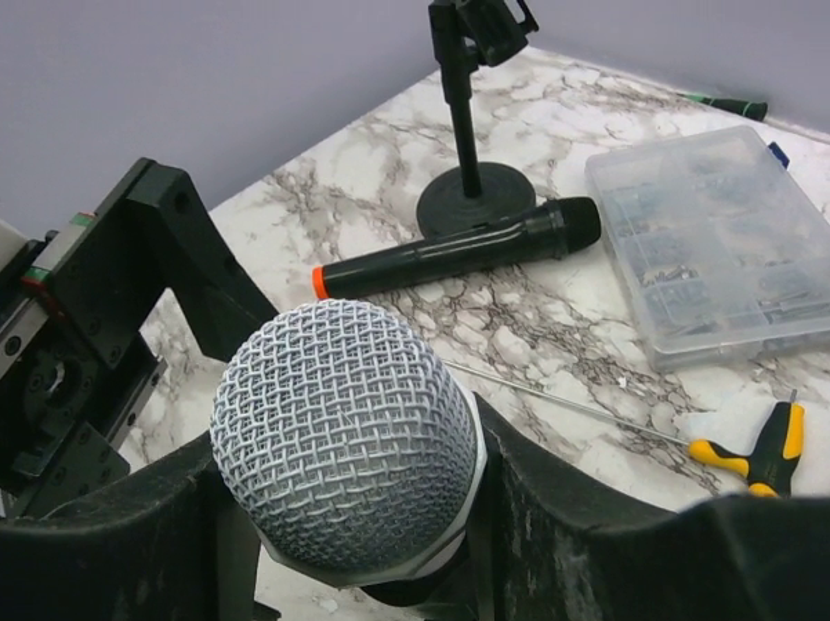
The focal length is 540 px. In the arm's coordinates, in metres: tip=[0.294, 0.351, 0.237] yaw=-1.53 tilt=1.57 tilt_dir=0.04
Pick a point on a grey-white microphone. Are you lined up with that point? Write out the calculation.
Grey-white microphone: pixel (348, 442)
Spot straight below the gripper: (472, 607)
Gap right in the picture ≈ 0.009 m (measured in the arm's xy plane; from this camera angle, the point appears left of the landing spot)
Gap up in the picture ≈ -0.036 m (measured in the arm's xy plane; from this camera angle, the point appears above the landing spot)
Picture right, in the arm's axes = (cos(yaw), sin(yaw)) = (cos(-1.53), sin(-1.53)) = (0.041, -0.999)
Picture up, in the arm's axes = (-sin(yaw), cos(yaw)) = (0.999, 0.041)
Move = gap right · picture right + gap up · picture up = 0.009 · (0.041, -0.999) + (-0.036) · (0.999, 0.041) = (-0.036, -0.010) m
New position = tip + move = (0.294, 0.351) + (-0.036, -0.010) = (0.258, 0.341) m
Distance to move = √((-0.036)² + (-0.010)²) = 0.037 m
Lined up (within 0.02 m)? 0.037 ≥ 0.02, so no
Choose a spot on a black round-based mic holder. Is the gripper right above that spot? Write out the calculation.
Black round-based mic holder: pixel (446, 213)
Spot straight below the gripper: (472, 607)
Gap right in the picture ≈ 0.012 m (measured in the arm's xy plane; from this camera angle, the point appears left of the landing spot)
Gap up in the picture ≈ 0.324 m
Picture right, in the arm's axes = (cos(yaw), sin(yaw)) = (cos(-1.53), sin(-1.53)) = (0.041, -0.999)
Picture up, in the arm's axes = (-sin(yaw), cos(yaw)) = (0.999, 0.041)
Move = gap right · picture right + gap up · picture up = 0.012 · (0.041, -0.999) + 0.324 · (0.999, 0.041) = (0.324, 0.001) m
New position = tip + move = (0.294, 0.351) + (0.324, 0.001) = (0.618, 0.352) m
Distance to move = √(0.324² + 0.001²) = 0.324 m
Lined up (within 0.02 m)? 0.324 ≥ 0.02, so no
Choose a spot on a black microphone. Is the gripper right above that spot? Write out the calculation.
Black microphone: pixel (557, 228)
Spot straight below the gripper: (472, 607)
Gap right in the picture ≈ 0.099 m
Gap up in the picture ≈ 0.256 m
Picture right, in the arm's axes = (cos(yaw), sin(yaw)) = (cos(-1.53), sin(-1.53)) = (0.041, -0.999)
Picture up, in the arm's axes = (-sin(yaw), cos(yaw)) = (0.999, 0.041)
Move = gap right · picture right + gap up · picture up = 0.099 · (0.041, -0.999) + 0.256 · (0.999, 0.041) = (0.260, -0.088) m
New position = tip + move = (0.294, 0.351) + (0.260, -0.088) = (0.554, 0.263) m
Distance to move = √(0.260² + (-0.088)²) = 0.274 m
Lined up (within 0.02 m)? 0.274 ≥ 0.02, so no
